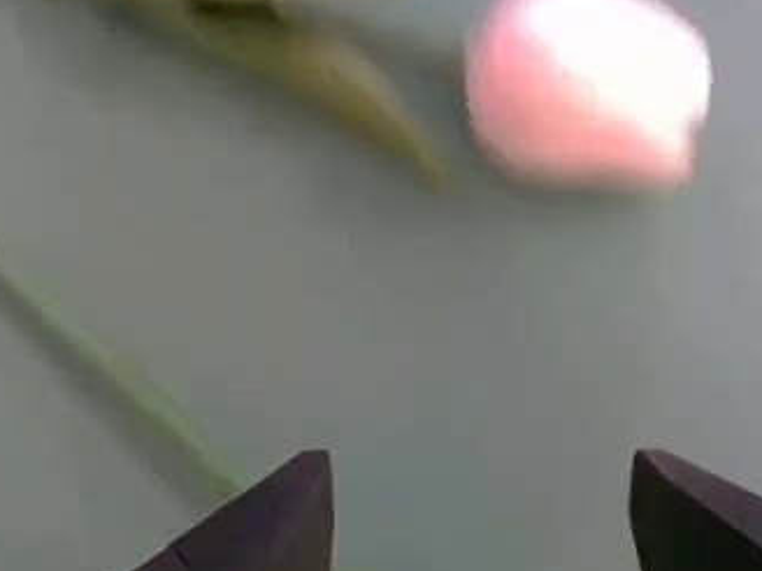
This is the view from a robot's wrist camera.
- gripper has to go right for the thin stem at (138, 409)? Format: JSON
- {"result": false}
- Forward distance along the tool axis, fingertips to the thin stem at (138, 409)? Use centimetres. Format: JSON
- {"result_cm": 3.3}
